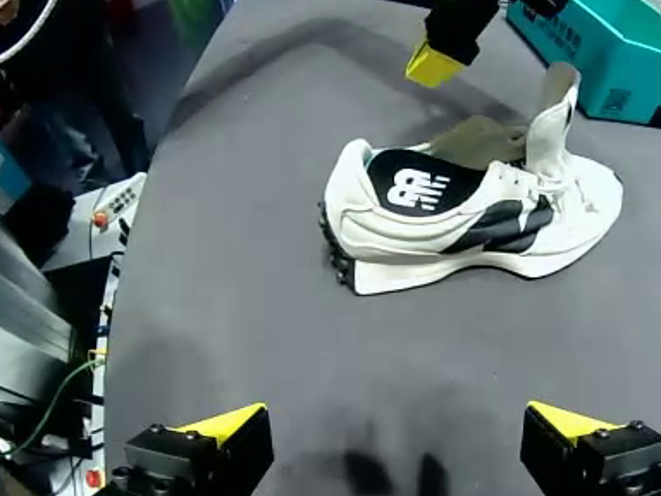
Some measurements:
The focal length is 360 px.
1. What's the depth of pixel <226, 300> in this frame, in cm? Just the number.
32.3
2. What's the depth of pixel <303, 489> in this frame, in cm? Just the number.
22.8
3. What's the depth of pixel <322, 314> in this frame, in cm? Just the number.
30.2
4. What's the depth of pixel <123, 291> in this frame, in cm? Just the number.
34.9
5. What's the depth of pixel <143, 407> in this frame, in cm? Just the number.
27.9
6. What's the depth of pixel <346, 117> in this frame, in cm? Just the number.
43.5
